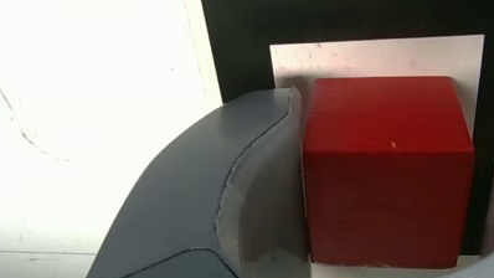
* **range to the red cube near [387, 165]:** 115 mm.
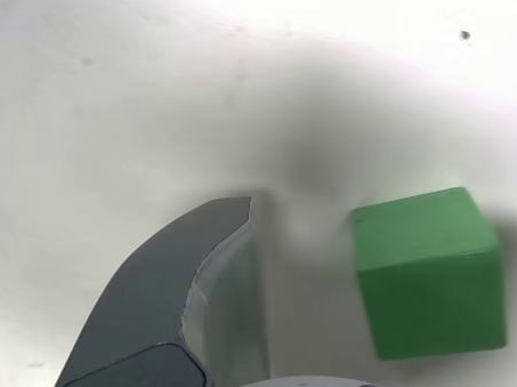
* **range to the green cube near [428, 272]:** 127 mm.
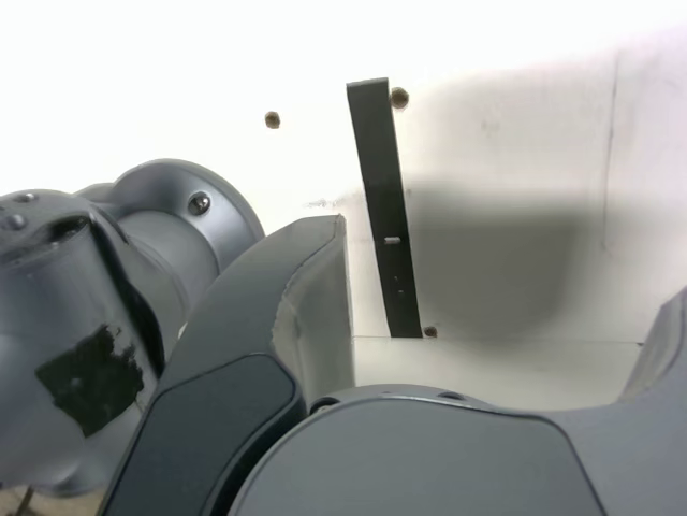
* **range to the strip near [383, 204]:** 220 mm.
